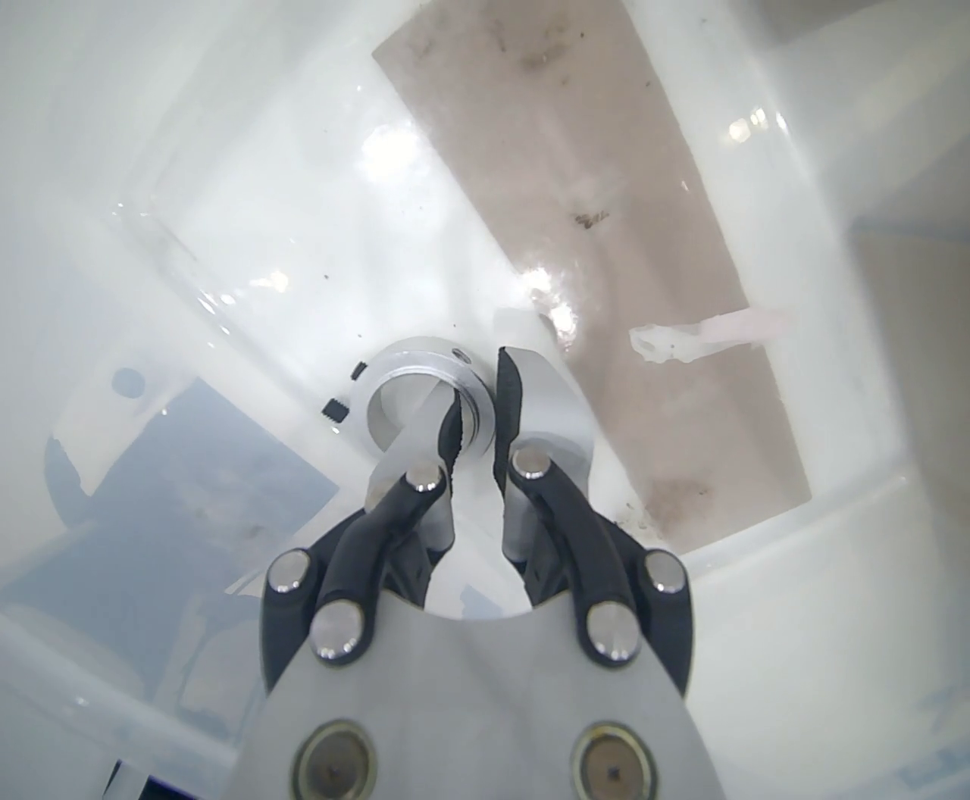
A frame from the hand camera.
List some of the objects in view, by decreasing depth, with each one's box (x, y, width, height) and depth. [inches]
white plastic strip: [629, 308, 160, 56]; 4.7 in
brown rectangular sheet: [374, 0, 435, 552]; 3.7 in

